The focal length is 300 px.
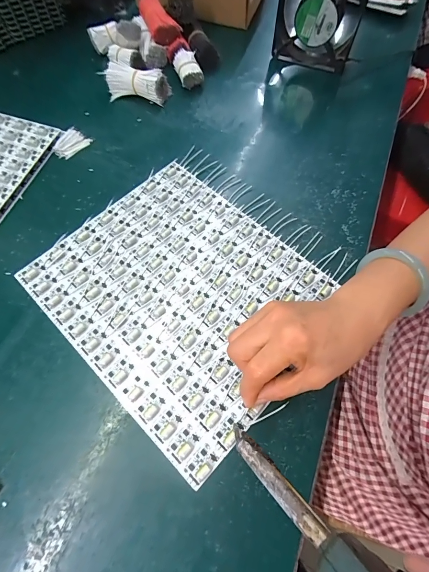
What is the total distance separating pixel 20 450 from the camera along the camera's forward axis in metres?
0.261

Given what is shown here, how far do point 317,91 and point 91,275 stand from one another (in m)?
0.468

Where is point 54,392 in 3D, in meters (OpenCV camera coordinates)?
(-0.151, 0.101, 0.280)

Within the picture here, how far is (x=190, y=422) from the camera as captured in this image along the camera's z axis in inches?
10.65

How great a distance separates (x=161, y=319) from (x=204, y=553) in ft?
0.649

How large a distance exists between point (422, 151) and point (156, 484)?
75.4cm

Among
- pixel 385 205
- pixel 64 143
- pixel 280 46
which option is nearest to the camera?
pixel 64 143

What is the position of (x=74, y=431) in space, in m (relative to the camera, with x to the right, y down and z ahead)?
(-0.126, 0.130, 0.266)

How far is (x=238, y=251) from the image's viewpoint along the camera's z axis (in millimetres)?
344

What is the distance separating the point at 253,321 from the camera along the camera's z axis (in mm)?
255

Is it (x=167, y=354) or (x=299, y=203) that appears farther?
(x=299, y=203)

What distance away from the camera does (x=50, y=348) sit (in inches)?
11.78

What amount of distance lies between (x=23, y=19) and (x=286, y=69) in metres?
0.460

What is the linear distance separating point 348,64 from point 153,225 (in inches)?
16.04

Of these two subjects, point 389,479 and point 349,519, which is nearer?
point 389,479

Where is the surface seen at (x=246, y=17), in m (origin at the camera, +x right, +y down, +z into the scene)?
(0.058, -0.485, 0.535)

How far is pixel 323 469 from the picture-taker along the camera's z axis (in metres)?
0.344

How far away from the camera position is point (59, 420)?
0.270 metres

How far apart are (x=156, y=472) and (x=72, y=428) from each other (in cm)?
8.6

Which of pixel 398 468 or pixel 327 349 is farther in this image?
pixel 398 468

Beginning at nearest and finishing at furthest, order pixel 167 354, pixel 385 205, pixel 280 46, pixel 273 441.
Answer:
pixel 273 441, pixel 167 354, pixel 280 46, pixel 385 205

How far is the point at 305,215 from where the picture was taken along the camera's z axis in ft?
1.200

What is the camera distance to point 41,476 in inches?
9.99
